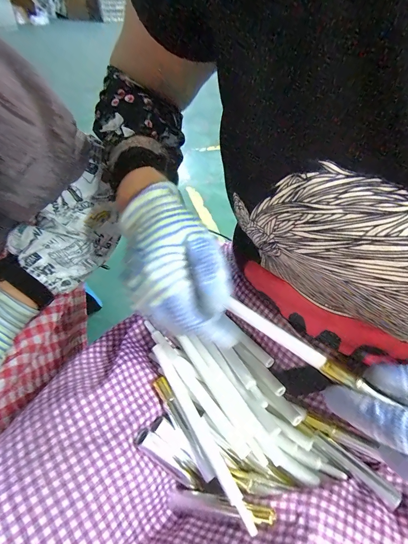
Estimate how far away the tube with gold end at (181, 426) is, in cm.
23.9
